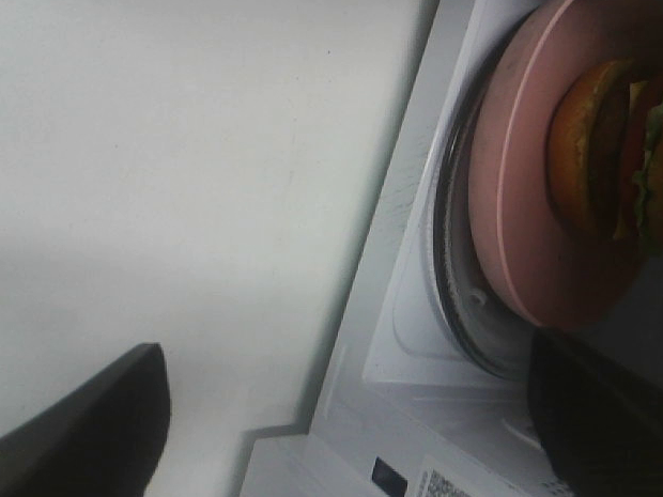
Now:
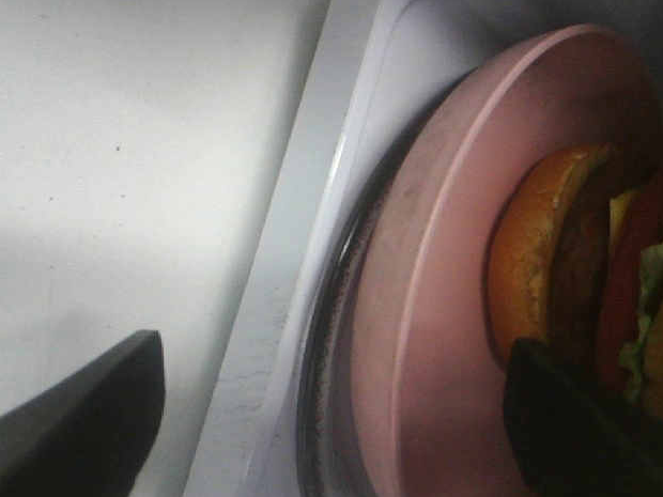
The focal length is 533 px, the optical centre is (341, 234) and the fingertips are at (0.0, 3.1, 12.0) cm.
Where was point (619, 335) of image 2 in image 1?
[632, 166]
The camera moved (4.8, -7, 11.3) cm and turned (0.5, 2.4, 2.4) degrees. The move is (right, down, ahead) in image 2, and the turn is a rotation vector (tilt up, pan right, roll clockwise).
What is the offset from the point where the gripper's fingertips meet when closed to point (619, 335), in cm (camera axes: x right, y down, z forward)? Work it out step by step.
Match in image 1: (632, 166)
Lens distortion: small
Without the rotation = (632, 166) rotated by (-0.5, -2.4, -2.4) degrees = (600, 161)
Disparity in y = 161 - 335 = -174 px
Pixels from centre = 161 - 234 = -73 px
Depth = (focal length * move down - pixels from centre * move ahead) / disparity = (533 * (-7) - (-73) * 11.3) / (-174) = (-3731 - (-824.9)) / (-174) = -2906.1 / (-174) = 16.7 cm
Right of the camera = (x - centre x) * depth / focal length = (619 - 341) * 16.7 / 533 = 8.7 cm
Down from the camera = (y - centre y) * depth / focal length = (335 - 234) * 16.7 / 533 = 3.2 cm
Offset = (right, down, depth) - fingertips = (8.7, 3.2, 16.7) - (0.0, 3.1, 12.0) = (8.7, 0.1, 4.7) cm
Would closing now pinch that exact spot? no
